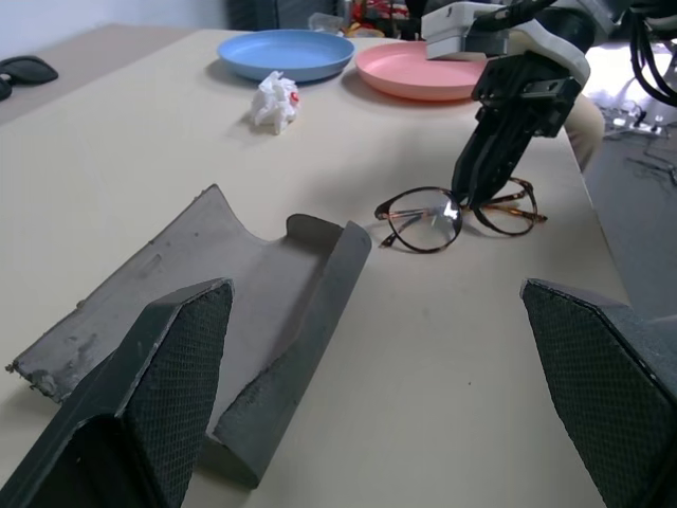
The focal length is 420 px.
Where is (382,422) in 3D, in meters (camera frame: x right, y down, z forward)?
(0.020, 0.075, 0.188)

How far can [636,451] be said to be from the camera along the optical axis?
63 mm

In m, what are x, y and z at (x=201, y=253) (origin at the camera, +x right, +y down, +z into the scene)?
(-0.086, -0.002, 0.260)

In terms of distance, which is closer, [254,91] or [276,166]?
[276,166]

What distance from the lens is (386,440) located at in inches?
7.16

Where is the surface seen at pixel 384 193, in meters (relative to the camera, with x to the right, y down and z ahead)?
(0.036, -0.051, 0.332)

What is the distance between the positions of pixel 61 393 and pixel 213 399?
140 mm

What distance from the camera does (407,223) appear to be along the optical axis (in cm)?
30.2

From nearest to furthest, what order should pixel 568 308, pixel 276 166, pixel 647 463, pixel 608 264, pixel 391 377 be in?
pixel 647 463
pixel 568 308
pixel 391 377
pixel 608 264
pixel 276 166

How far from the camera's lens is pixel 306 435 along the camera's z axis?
183 mm

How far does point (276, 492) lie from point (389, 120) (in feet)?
1.24

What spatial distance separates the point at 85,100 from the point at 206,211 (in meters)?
0.36

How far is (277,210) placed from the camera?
31.4 cm

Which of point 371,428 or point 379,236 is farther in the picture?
point 379,236

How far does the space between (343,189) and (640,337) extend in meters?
0.28

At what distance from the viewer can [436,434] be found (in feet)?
0.60

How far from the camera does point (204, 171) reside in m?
0.36

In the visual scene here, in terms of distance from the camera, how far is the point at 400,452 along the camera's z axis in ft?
0.58

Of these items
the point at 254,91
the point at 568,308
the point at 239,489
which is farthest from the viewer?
the point at 254,91

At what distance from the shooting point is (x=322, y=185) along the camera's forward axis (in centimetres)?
34.1

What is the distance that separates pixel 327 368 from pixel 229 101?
1.263ft

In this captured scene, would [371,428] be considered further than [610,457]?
Yes

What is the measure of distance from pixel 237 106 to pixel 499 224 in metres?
0.32
